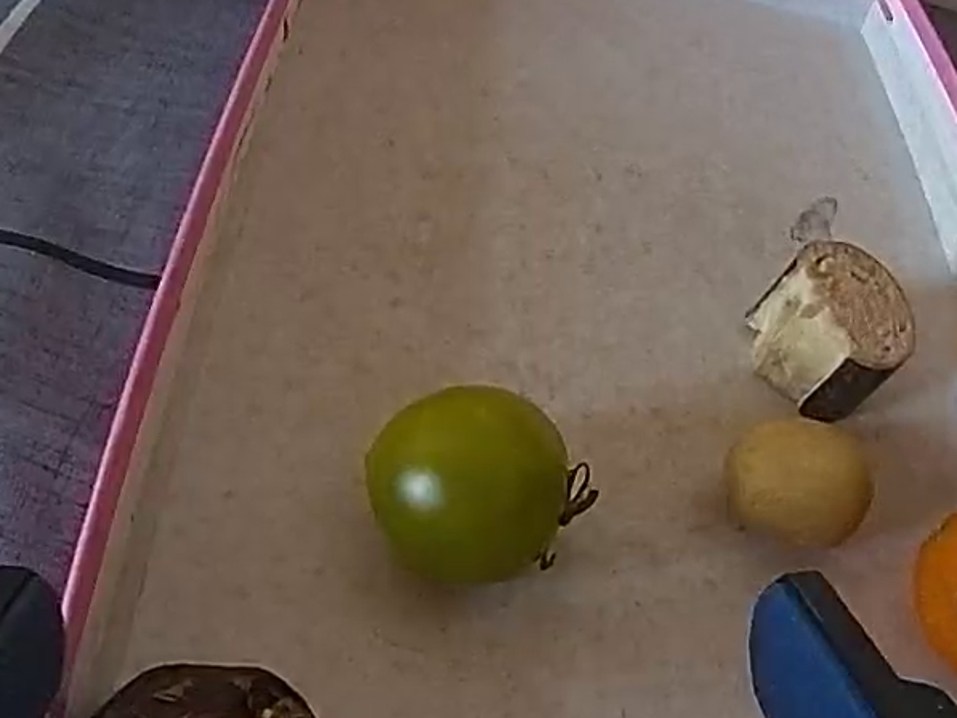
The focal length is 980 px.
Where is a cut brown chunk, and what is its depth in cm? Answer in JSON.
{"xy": [832, 329], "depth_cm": 18.5}
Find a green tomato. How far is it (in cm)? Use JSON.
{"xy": [468, 484], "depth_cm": 15.1}
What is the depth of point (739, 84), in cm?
27.5
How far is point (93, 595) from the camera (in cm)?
13.8
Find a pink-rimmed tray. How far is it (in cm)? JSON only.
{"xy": [306, 257], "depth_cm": 21.4}
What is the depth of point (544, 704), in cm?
15.5
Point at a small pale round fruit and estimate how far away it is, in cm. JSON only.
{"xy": [797, 484], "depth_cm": 16.2}
